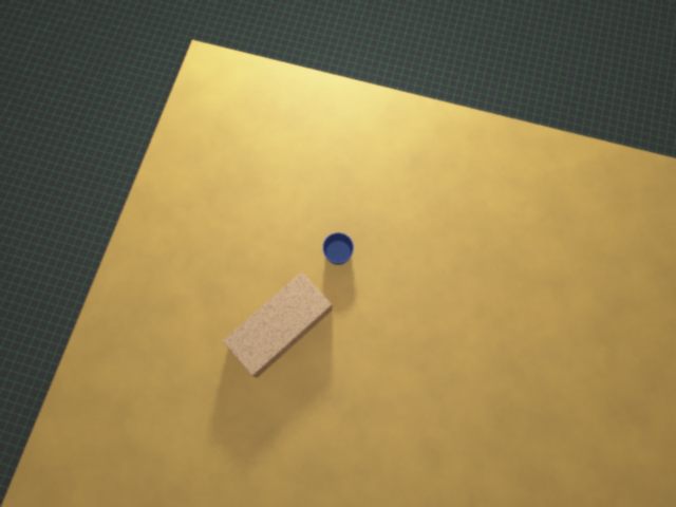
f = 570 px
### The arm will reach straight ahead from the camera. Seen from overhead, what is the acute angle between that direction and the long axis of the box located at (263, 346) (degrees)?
49

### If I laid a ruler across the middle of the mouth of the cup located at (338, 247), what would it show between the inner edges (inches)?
1.7

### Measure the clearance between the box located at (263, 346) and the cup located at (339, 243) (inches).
1.6

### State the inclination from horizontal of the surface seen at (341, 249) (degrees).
1

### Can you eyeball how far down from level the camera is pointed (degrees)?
74

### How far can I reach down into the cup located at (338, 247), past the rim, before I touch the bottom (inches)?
1.1

